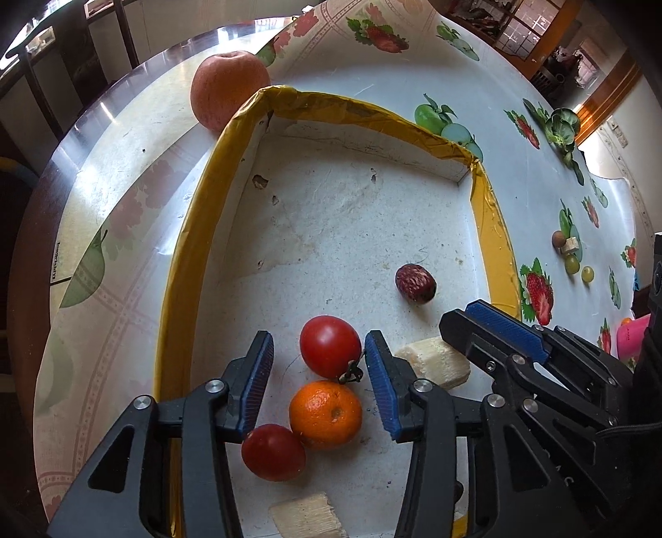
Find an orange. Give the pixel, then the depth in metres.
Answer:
(326, 415), 0.099 metres

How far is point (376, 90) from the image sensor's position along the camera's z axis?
0.221 metres

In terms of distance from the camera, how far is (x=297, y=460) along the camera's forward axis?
0.311ft

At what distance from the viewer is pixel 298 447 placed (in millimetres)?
99

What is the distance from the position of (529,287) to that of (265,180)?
261 millimetres

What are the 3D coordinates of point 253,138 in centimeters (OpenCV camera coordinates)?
(-4.4, -8.9, 15.1)

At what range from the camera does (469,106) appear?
233 millimetres

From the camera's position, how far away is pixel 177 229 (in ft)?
0.505

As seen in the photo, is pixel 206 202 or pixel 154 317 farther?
pixel 154 317

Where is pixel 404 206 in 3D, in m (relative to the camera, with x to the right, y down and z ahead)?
(0.065, -0.049, 0.182)

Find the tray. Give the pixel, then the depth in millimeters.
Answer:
(188,232), 98 millimeters

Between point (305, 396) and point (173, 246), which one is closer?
point (305, 396)

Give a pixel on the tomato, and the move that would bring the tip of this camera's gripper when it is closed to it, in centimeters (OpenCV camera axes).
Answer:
[330,346], offset (0.6, 0.0, -1.7)

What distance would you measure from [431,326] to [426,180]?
123 mm

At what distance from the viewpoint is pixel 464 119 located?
9.00 inches

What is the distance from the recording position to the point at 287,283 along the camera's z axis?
0.147m

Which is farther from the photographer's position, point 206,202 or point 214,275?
point 214,275

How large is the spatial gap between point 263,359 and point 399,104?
270 millimetres

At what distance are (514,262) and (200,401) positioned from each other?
0.190 m

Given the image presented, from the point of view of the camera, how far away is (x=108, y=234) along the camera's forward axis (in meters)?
0.117
